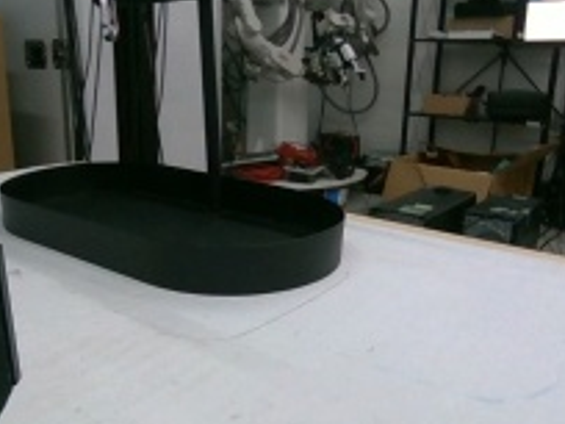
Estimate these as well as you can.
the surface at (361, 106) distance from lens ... 3623 millimetres
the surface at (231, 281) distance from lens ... 338 millimetres
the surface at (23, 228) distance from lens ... 427 millimetres
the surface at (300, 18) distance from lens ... 3251 millimetres
